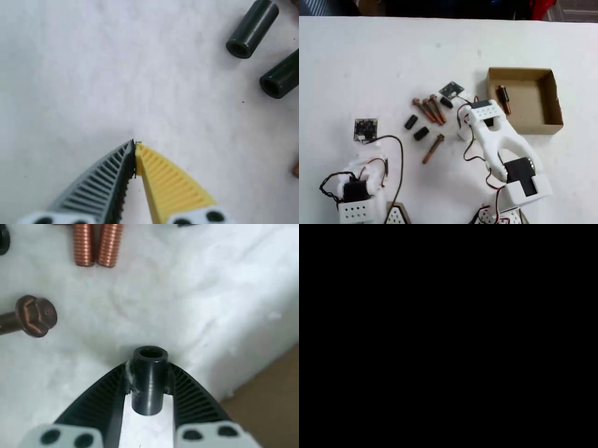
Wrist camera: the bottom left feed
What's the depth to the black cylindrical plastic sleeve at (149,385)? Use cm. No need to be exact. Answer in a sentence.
The black cylindrical plastic sleeve at (149,385) sits 12 centimeters from the camera.
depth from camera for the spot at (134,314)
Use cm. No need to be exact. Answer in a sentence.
The range from the camera to the spot at (134,314) is 12 centimeters.
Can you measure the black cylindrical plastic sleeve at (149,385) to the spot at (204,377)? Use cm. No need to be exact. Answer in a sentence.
The actual distance between the black cylindrical plastic sleeve at (149,385) and the spot at (204,377) is close to 4 centimeters.
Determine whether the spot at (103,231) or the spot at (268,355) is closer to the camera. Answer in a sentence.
Between the spot at (268,355) and the spot at (103,231), the nearer to the camera turns out to be the spot at (103,231).
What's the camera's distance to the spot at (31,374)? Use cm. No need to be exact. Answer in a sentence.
The range from the camera to the spot at (31,374) is 13 centimeters.
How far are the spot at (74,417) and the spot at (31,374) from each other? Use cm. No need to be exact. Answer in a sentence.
Taking depth into account, the spot at (74,417) and the spot at (31,374) are 6 centimeters apart.
